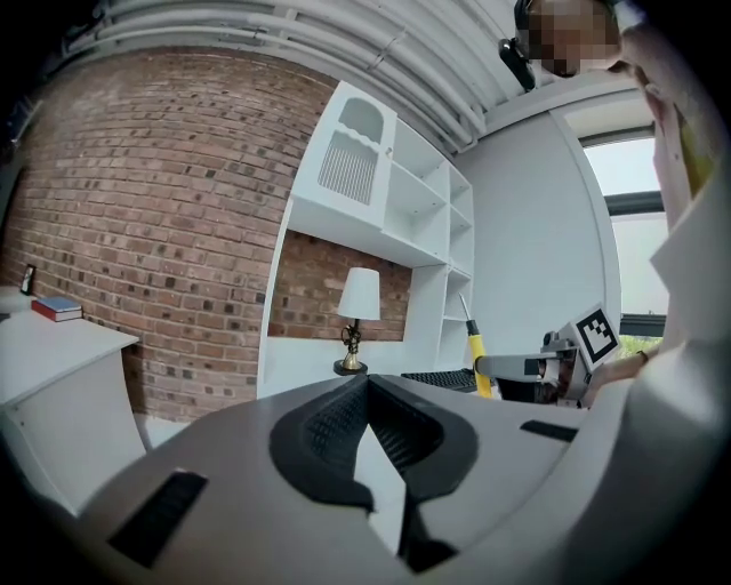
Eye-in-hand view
1. Could you estimate how far point x=402, y=303 is from the camera? In mm, please.
1029
2. Between the screwdriver located at x=476, y=353 and point x=496, y=232, which is further from where the shot was taken?
point x=496, y=232
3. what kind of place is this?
a room with white furniture
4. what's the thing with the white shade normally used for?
lighting up a room
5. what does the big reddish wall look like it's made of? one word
brick
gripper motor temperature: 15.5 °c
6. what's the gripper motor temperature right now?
the gripper motor is at 15.5 °c.
